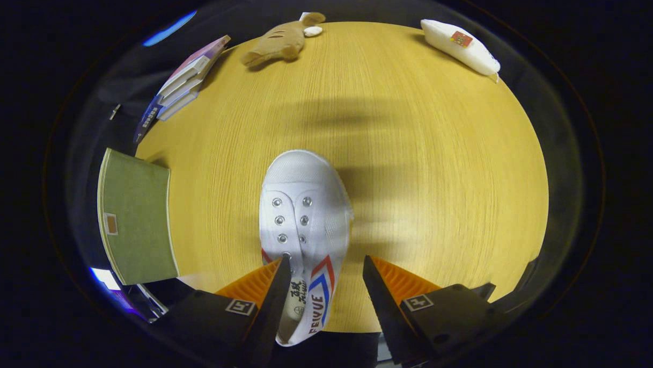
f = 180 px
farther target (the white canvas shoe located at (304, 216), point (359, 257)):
Point (359, 257).
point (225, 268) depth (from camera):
208 millimetres.
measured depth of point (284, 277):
118 millimetres.
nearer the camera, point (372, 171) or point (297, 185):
Point (297, 185).
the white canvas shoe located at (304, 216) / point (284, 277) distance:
62 millimetres.
